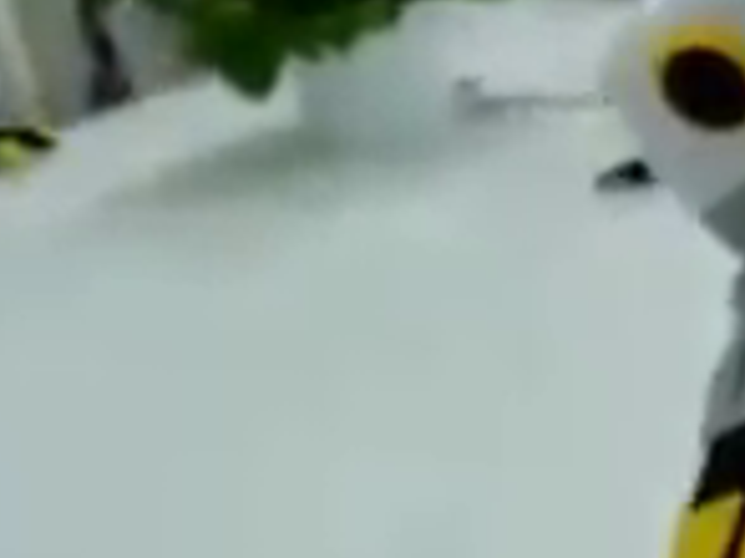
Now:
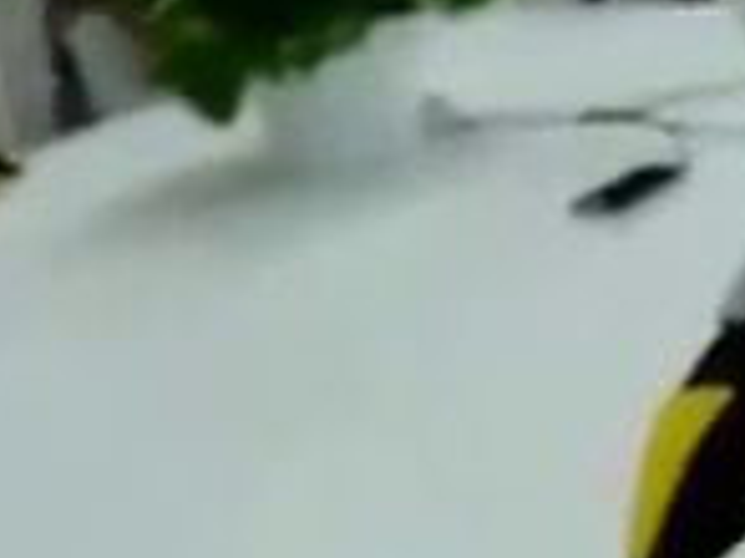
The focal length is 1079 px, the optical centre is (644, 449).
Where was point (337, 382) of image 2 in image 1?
[366, 338]
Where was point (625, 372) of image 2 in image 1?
[644, 332]
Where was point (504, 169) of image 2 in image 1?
[533, 146]
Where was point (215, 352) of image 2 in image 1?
[249, 311]
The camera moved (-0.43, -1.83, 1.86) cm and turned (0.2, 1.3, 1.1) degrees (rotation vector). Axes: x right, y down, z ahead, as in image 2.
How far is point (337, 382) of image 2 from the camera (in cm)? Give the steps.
In image 1: (366, 338)
Lens distortion: too large to triangulate
Depth by eye ~ 49.6 cm
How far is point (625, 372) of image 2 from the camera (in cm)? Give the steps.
In image 1: (644, 332)
Lens distortion: small
With the camera's turn undone = (644, 332) rotated by (-0.2, -1.3, -1.1) degrees = (617, 336)
Shift in y = 336 - 372 = -36 px
Pixels from centre = 336 - 449 = -113 px
Depth = (focal length * move down - pixels from centre * move ahead) / shift = (1079 * (-1.83) - (-113) * 1.86) / (-36) = (-1974.57 - (-210.18)) / (-36) = -1764.39 / (-36) = 49.0 cm
